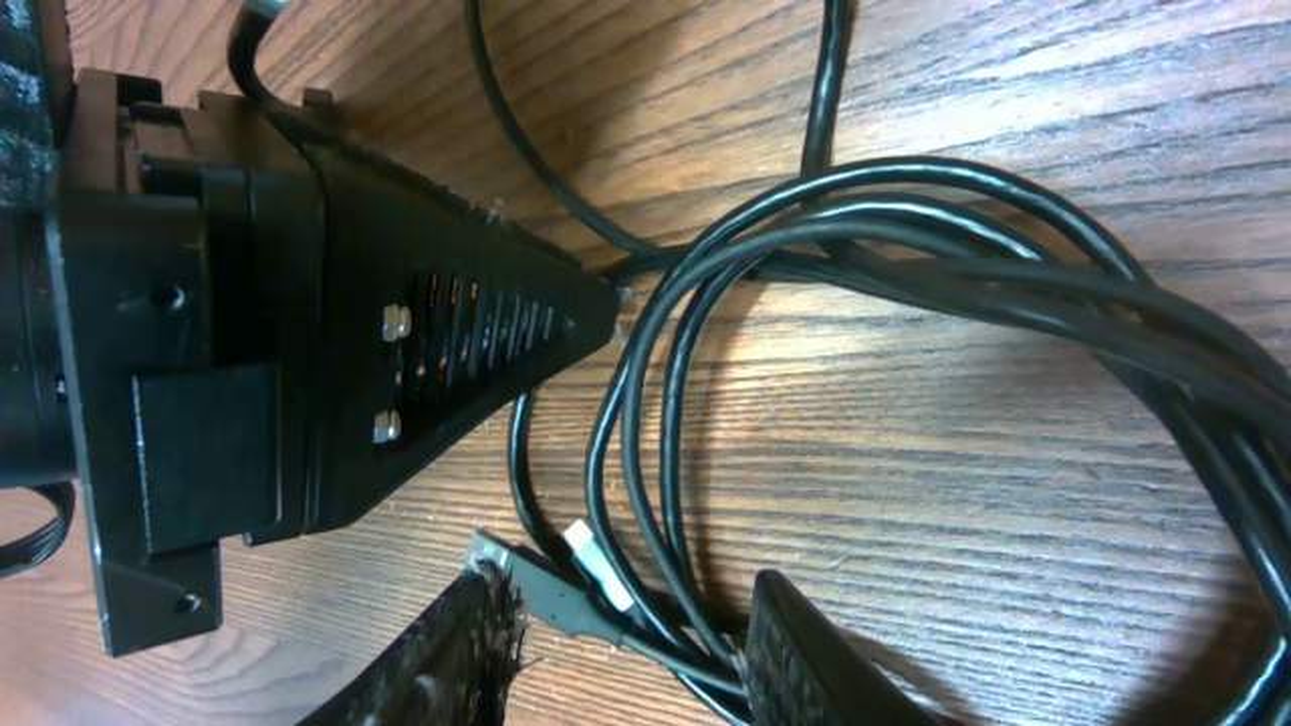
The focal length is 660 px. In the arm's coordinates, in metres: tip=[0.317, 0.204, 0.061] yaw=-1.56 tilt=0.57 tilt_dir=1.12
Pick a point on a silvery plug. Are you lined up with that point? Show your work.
Silvery plug: pixel (590, 565)
Spot straight below the gripper: (789, 460)
Error right in the picture ≈ -0.053 m
Error up in the picture ≈ -0.038 m
Picture right, in the arm's axes = (cos(yaw), sin(yaw)) = (cos(-1.56), sin(-1.56)) = (0.011, -1.000)
Picture up, in the arm's axes = (-sin(yaw), cos(yaw)) = (1.000, 0.011)
Move = error right × picture right + error up × picture up = -0.053 × (0.011, -1.000) + (-0.038) × (1.000, 0.011) = (-0.039, 0.053) m
New position = tip + move = (0.317, 0.204) + (-0.039, 0.053) = (0.278, 0.257) m
Distance to move = √((-0.039)² + 0.053²) = 0.066 m
Lined up (within 0.02 m)? 0.066 ≥ 0.02, so no
